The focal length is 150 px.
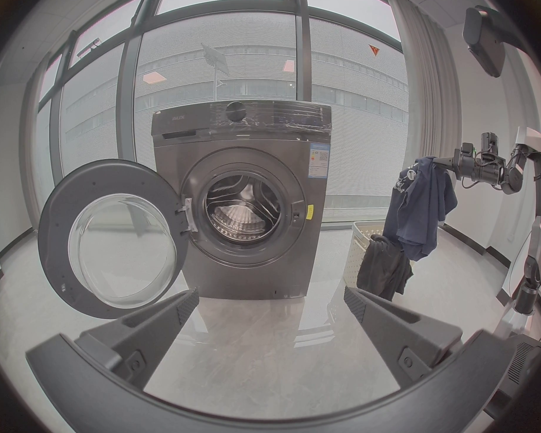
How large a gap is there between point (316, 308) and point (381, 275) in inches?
13.40

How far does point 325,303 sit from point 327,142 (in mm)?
724

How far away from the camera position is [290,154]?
444 millimetres

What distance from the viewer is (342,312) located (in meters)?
0.627

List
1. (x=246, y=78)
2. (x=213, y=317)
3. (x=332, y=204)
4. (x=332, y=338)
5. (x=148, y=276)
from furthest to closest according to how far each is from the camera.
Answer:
(x=332, y=204), (x=246, y=78), (x=213, y=317), (x=332, y=338), (x=148, y=276)

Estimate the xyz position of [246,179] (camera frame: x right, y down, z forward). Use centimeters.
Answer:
(-8.3, -12.8, 51.2)

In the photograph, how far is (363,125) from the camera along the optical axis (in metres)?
1.093

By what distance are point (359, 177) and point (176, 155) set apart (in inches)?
57.54

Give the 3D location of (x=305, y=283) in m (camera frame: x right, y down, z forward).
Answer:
(0.161, 0.309, 0.670)

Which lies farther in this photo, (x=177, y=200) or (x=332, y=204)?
(x=332, y=204)

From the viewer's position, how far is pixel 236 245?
0.602 m

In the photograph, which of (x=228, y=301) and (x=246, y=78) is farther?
(x=246, y=78)

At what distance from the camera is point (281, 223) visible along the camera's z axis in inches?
21.37

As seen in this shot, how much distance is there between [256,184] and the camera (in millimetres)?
520

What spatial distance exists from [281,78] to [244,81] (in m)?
0.283

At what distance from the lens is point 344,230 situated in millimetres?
1414

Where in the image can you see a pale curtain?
[433,76]

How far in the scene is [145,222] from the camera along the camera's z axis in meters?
0.349
